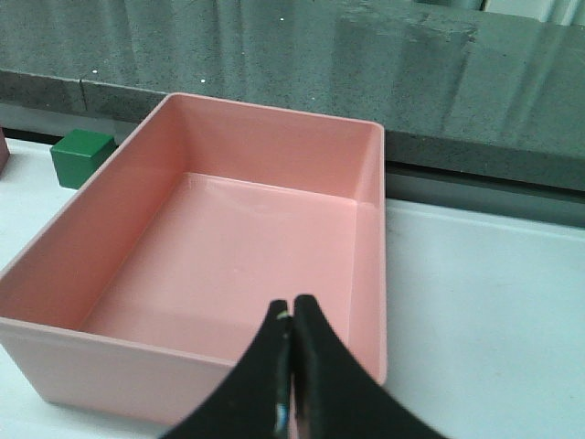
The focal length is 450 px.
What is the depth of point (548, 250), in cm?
49.9
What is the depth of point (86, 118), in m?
0.561
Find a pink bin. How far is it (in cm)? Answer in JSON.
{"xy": [220, 275], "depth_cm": 42.3}
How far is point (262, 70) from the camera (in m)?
0.601
